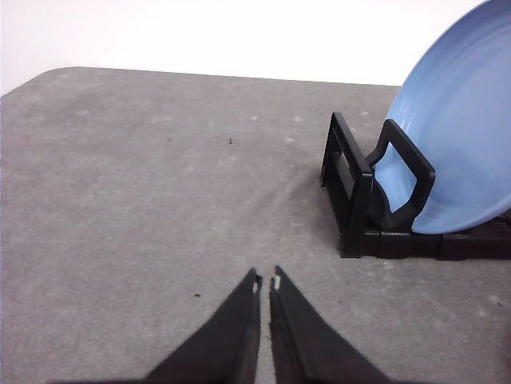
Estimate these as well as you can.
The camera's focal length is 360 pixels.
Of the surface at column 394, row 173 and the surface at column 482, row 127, the surface at column 394, row 173 is lower.
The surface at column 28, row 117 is 0.0 cm above the table.
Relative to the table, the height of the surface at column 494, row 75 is 12.9 cm.
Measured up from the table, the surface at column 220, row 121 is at 0.0 cm.
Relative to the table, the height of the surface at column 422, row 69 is 11.5 cm.
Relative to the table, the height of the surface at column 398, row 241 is 2.0 cm.
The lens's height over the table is 20.7 cm.
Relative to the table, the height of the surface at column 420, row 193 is 5.9 cm.
